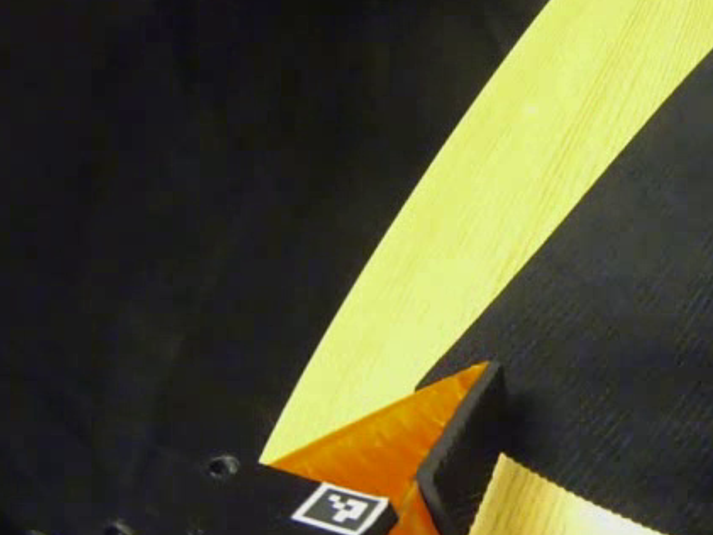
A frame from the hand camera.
Give the depth of the yellow wooden table at pixel (568, 121) relative to the camera. Roughly is fine. -> 202 mm
Which sits closer to the camera, the spot at pixel (415, 464) or the spot at pixel (292, 241), in this frame? -> The spot at pixel (415, 464)
What distance is there between the spot at pixel (292, 241) and the yellow wooden table at pixel (568, 121)? Roughly is fine. -> 468 mm
At what distance from the camera does the spot at pixel (434, 302) appear? Roughly is fine. -> 183 mm
How far from the spot at pixel (297, 310) is the spot at pixel (415, 464)? Roughly is fine. -> 544 mm
